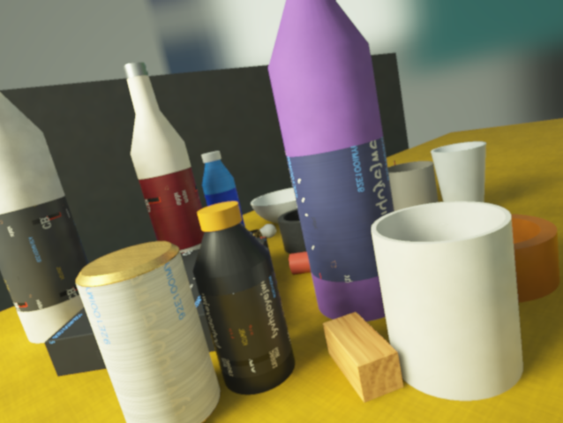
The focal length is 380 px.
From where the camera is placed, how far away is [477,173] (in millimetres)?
531

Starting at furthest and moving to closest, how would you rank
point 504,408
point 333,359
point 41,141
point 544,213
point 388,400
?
point 544,213
point 41,141
point 333,359
point 388,400
point 504,408

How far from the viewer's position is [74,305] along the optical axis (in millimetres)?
453

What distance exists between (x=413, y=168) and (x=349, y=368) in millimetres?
446

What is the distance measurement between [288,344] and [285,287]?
0.511 feet

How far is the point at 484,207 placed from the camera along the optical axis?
10.29 inches

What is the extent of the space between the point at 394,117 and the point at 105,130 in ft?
3.805

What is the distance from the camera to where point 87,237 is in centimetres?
84.3

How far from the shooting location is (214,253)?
26.7cm

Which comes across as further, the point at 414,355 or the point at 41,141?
the point at 41,141

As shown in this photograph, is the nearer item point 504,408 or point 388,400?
point 504,408

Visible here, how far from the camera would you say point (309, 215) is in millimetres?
339

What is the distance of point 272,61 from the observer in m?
0.319

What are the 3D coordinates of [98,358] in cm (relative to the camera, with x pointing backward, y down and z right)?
(-35.7, 13.6, -17.0)

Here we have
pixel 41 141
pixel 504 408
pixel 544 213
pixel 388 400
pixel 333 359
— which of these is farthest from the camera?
pixel 544 213

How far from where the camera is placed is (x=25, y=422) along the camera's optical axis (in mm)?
308

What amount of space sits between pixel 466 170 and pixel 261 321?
1.290ft

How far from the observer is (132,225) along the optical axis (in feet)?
2.975

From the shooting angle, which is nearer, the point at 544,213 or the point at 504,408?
the point at 504,408

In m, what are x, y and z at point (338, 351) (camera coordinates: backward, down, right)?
(-0.279, 0.101, 0.041)

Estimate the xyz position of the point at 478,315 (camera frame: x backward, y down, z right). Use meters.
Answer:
(-0.221, 0.060, 0.113)

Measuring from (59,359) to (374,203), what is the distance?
32.3 centimetres
